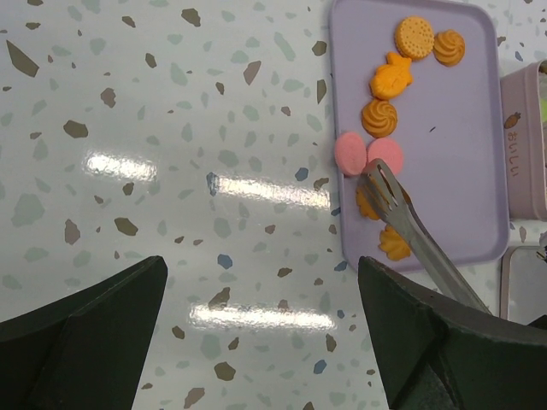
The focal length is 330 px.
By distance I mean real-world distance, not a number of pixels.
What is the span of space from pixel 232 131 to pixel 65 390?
26.8 cm

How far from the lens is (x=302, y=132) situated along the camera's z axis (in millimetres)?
338

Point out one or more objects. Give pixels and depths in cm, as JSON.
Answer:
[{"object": "tray", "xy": [461, 170], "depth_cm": 39.2}]

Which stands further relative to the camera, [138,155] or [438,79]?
[438,79]

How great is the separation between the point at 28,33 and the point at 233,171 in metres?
0.202

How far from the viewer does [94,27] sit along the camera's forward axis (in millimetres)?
286

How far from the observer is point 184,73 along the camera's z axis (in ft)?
1.007

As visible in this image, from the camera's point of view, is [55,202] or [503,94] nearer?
[55,202]

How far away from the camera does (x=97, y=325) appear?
0.299 feet

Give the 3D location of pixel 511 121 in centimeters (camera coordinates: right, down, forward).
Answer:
(27.4, -10.2, 38.8)

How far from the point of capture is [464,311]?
8.5 cm

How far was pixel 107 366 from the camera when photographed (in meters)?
0.096

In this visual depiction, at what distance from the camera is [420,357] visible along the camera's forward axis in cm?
8.6

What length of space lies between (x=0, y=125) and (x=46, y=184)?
58 mm

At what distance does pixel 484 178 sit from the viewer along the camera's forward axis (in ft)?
1.317

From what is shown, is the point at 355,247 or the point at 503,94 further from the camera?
the point at 503,94

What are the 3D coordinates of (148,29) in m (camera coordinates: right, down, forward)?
(-0.119, -0.162, 0.299)

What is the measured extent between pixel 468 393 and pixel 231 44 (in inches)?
13.06
